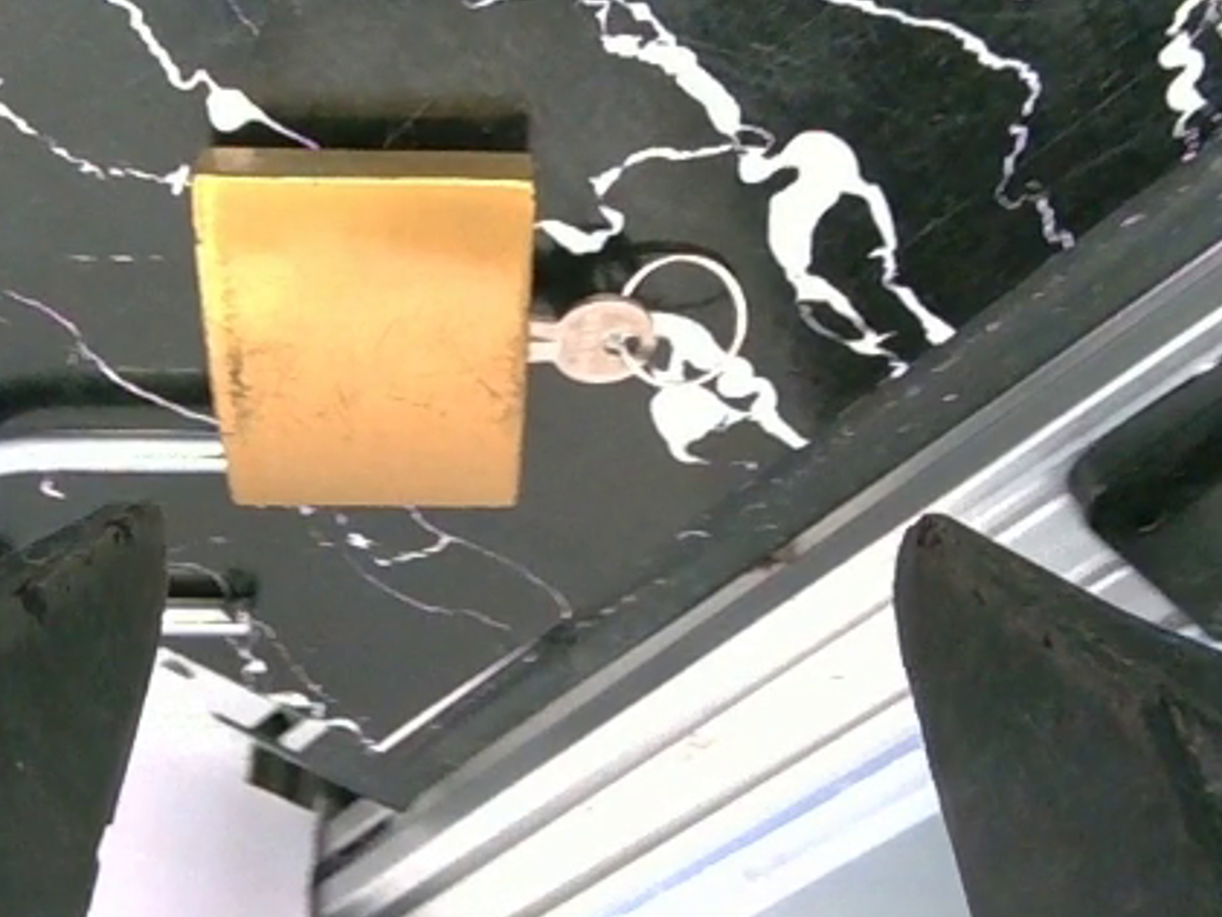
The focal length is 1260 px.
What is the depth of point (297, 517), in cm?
24.2
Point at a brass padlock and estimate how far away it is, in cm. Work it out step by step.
Pixel: (358, 248)
Endpoints: (204, 327), (526, 327)
Size in pixels = 526 − 204 = 322 px
Physical size ≈ 5.0 cm
Distance from the camera = focal length × physical size ÷ size in pixels = 1260 × 5.0 ÷ 322 = 19.6 cm
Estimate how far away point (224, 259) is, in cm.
18.6
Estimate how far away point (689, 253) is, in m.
0.210
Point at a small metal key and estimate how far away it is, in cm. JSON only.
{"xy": [599, 343], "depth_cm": 22.0}
